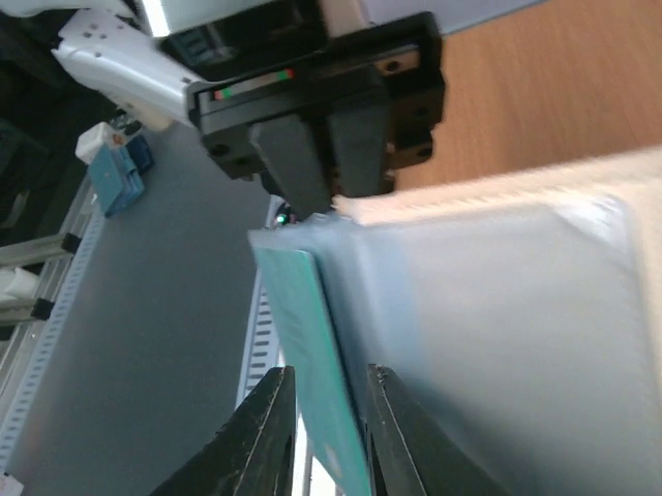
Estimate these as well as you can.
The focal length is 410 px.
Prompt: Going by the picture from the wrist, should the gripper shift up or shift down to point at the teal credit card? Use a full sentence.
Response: To face the teal credit card head-on, the arm should shift in its camera frame up.

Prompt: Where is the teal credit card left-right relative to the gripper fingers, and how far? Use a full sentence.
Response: The lateral offset of the teal credit card from the gripper fingertips is 1.2 centimeters left.

